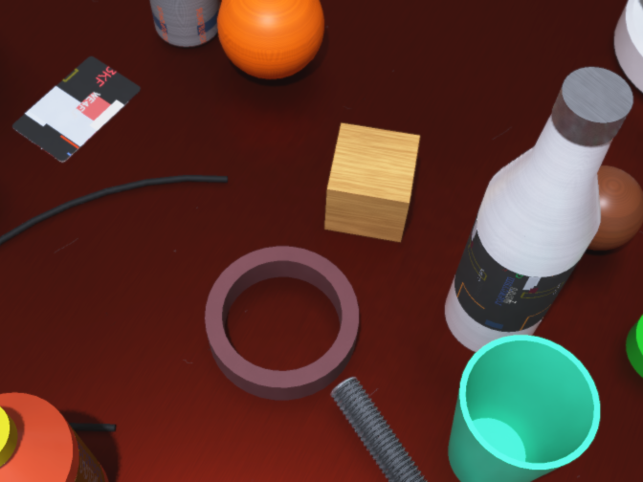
**How far away from the viewer does the card at column 76, row 108 sit?
Options: 334 millimetres | 1256 millimetres | 172 millimetres | 648 millimetres**
648 millimetres

**In terms of distance from the camera, does the spot at pixel column 255, row 378 exceed the spot at pixel column 256, row 52?
Options: No | Yes**
No

**The spot at pixel column 507, row 235 is how far from the camera?
Options: 835 millimetres | 2960 millimetres | 1572 millimetres | 443 millimetres**
443 millimetres

**By how much does the camera's distance to the spot at pixel column 422, row 46 exceed its distance to the spot at pixel column 346, row 450?
Options: 357 millimetres | 156 millimetres | 236 millimetres | 103 millimetres**
156 millimetres

**i need the depth for the spot at pixel column 85, row 137
Options: 635 millimetres | 415 millimetres | 271 millimetres | 973 millimetres**
635 millimetres

**How far does the spot at pixel column 85, row 137 sit from the card at column 76, row 108?
Options: 17 millimetres | 28 millimetres | 11 millimetres**
28 millimetres

